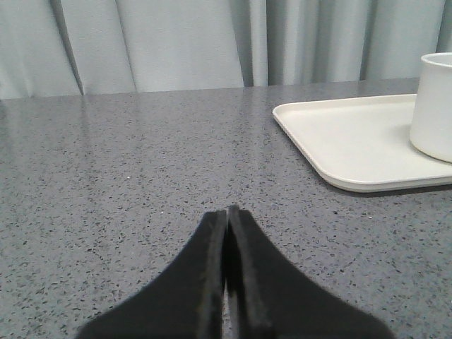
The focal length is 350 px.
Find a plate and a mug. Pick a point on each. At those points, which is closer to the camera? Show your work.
Plate: pixel (346, 138), depth ≈ 38.4 cm
Mug: pixel (433, 106), depth ≈ 31.1 cm
Compare the depths: 31.1 < 38.4
Answer: mug
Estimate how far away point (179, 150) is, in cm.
37.2
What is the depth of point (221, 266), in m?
0.09
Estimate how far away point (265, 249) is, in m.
0.09
